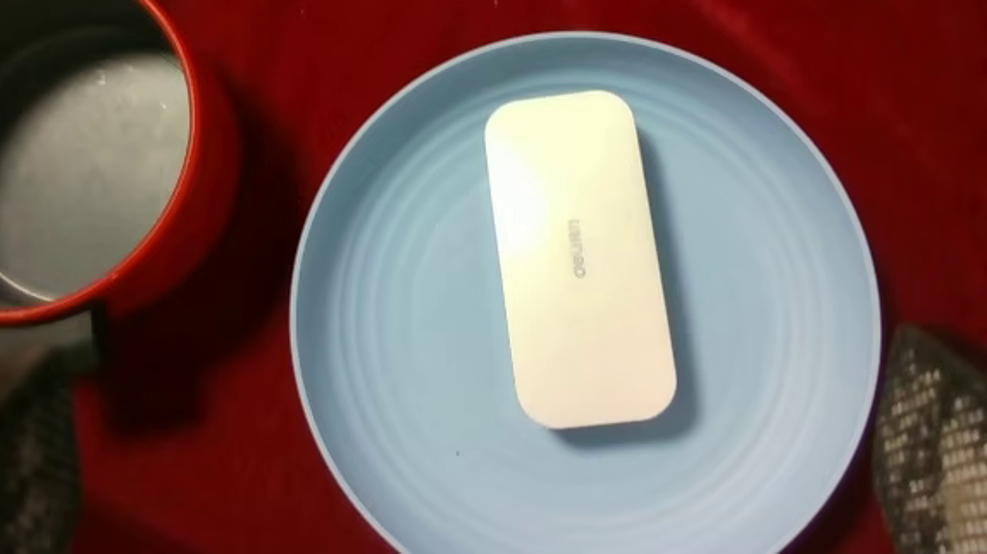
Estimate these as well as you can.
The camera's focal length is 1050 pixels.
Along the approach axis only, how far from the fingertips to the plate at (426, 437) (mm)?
Roughly 245 millimeters ahead of the tips.
